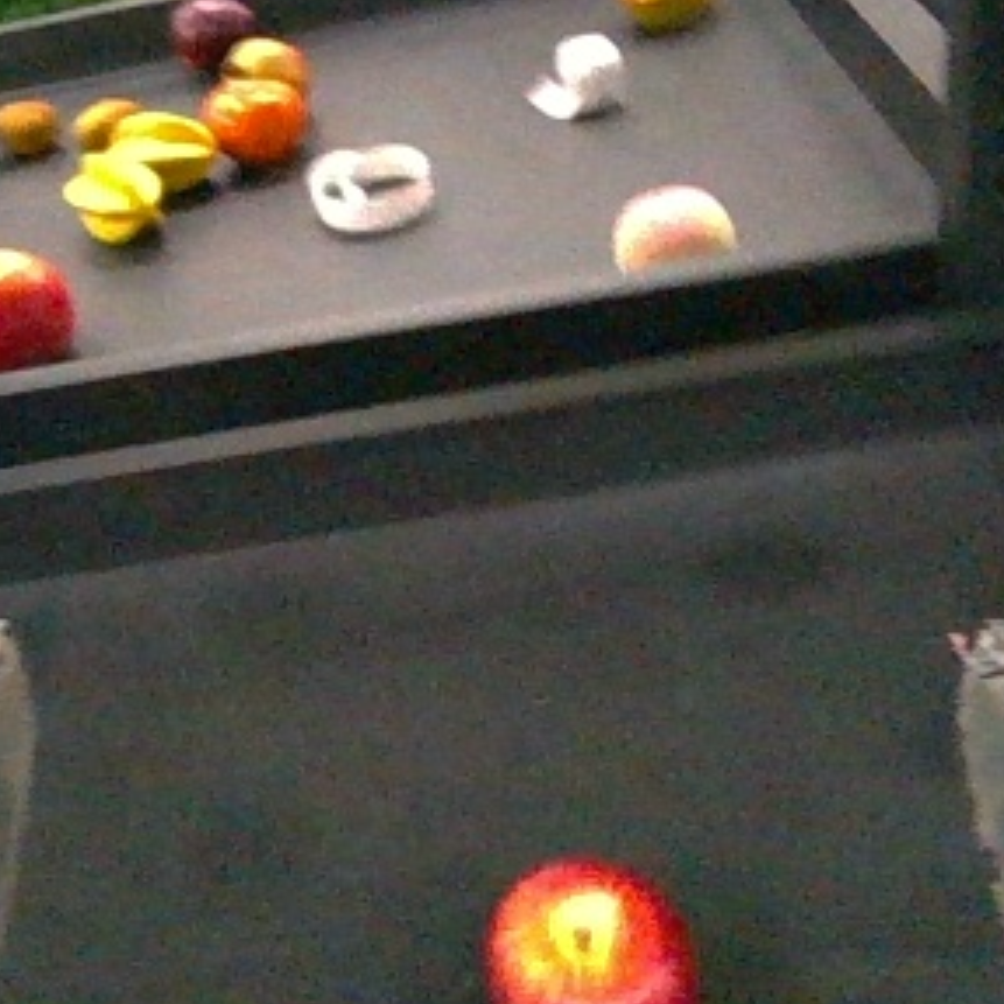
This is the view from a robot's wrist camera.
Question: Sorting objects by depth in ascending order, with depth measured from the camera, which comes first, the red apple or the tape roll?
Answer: the red apple

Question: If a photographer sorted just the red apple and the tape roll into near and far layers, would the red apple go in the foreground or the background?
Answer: the foreground

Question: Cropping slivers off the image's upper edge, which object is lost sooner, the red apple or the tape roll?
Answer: the tape roll

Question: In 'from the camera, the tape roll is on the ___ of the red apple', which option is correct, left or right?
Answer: left

